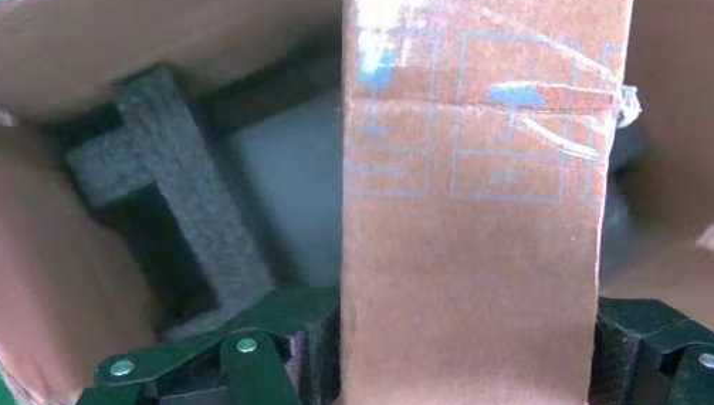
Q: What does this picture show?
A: A gripper's jaws are on either side of a piece of brown cardboard with faded blue printed symbols, above what looks like an open cardboard box with dark grey foam-like pieces inside.
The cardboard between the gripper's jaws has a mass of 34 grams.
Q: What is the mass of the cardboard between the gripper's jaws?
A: The cardboard has a mass of 34 grams.
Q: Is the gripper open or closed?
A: Open, around the cardboard
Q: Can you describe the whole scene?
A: A brown cardboard object with pale blue printed symbols and some torn clear tape fills the middle of the view, between two dark gripper jaws at the bottom. Behind it is a blurry open cardboard container holding dark grey foam-like pieces and a flat grey surface.
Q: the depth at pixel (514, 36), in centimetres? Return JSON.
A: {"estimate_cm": 11.7}
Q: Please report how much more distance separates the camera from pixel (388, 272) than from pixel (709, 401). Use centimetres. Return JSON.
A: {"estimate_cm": 3.0}
